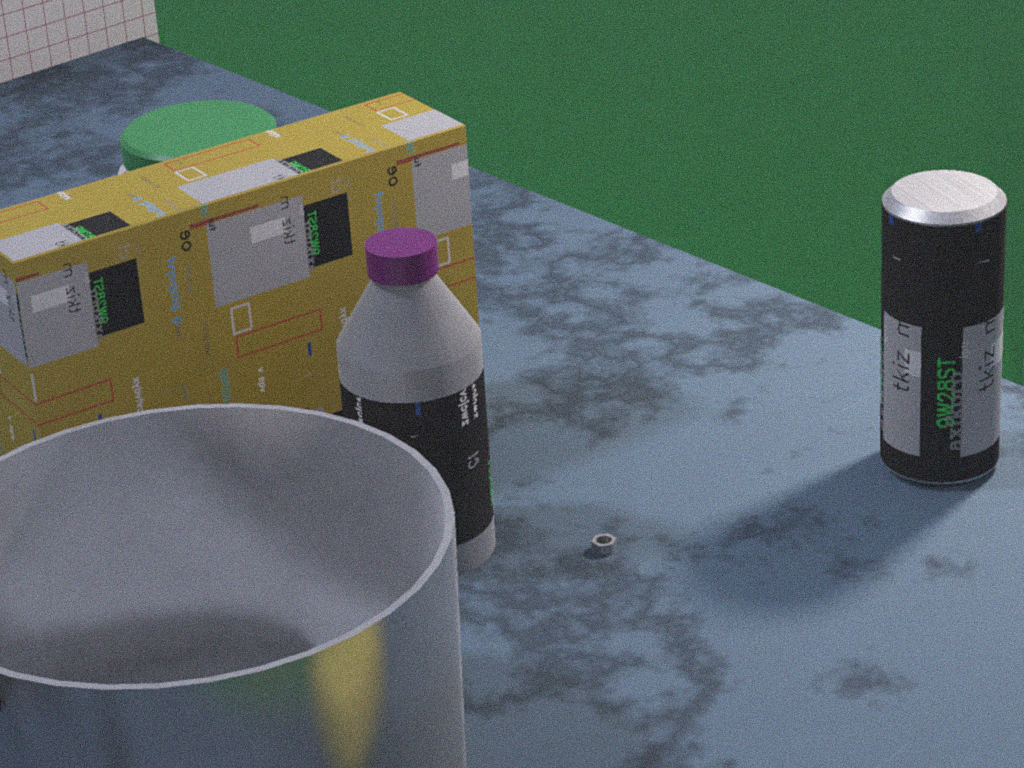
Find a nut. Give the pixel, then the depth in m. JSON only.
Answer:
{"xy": [604, 544], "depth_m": 1.156}

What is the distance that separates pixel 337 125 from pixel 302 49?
2547 mm

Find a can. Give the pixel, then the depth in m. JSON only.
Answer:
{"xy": [941, 327], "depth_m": 1.153}

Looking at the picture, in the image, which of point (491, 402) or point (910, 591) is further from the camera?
point (491, 402)

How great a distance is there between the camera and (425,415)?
1110 millimetres

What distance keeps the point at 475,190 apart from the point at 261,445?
1.604 feet

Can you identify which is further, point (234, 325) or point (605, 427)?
point (605, 427)

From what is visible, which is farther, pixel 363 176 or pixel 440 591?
pixel 363 176

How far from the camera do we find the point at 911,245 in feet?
3.743

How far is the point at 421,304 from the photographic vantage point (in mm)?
1104

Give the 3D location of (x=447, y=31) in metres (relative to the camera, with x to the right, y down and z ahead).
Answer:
(-0.090, -0.493, 3.747)

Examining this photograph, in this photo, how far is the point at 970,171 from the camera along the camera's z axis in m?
3.209

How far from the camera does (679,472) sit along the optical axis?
4.000 ft

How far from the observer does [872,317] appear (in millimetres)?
2875

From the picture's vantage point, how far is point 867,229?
3077 mm

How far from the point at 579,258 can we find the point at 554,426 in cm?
18.8

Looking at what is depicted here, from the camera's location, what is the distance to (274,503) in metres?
1.068

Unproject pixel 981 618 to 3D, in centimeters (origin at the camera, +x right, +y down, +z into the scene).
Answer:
(19.2, 9.6, 109.7)

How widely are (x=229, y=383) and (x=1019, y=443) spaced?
0.361 metres
